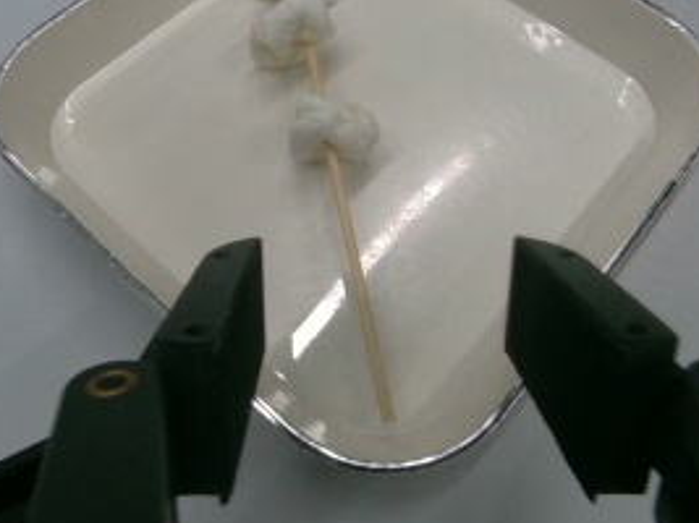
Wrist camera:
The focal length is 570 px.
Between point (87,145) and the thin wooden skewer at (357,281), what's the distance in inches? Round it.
3 inches

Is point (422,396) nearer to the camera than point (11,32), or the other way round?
point (422,396)

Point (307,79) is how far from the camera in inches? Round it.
7 inches

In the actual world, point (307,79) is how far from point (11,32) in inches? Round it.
4 inches

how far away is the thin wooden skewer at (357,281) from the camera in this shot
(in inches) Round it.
6 inches

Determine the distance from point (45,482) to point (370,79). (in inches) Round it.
6 inches

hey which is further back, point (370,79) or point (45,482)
point (370,79)

